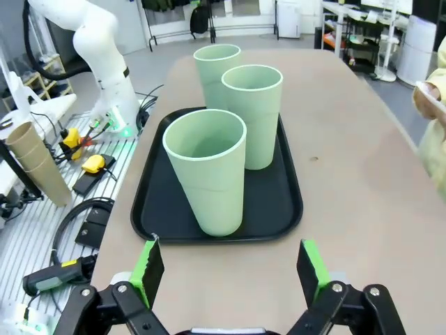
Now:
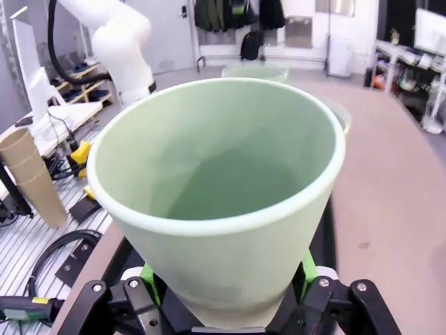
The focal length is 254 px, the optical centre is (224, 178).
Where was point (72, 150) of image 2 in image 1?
[62, 137]
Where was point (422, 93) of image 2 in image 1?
[372, 46]
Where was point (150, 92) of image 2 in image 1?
[125, 76]
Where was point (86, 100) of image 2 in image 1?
[47, 96]
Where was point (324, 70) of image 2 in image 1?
[274, 33]
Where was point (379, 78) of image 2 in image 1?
[328, 36]
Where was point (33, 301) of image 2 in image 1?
[62, 265]
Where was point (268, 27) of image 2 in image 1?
[215, 0]
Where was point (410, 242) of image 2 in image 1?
[347, 155]
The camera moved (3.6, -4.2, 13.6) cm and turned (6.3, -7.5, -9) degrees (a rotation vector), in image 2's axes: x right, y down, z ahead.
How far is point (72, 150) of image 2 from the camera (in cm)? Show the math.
Same point in image 1: (62, 137)
Lens distortion: too large to triangulate
Depth ≈ 64.5 cm
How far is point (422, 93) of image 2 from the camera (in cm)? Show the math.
Same point in image 1: (372, 46)
Lens distortion: too large to triangulate
Depth ≈ 188.1 cm
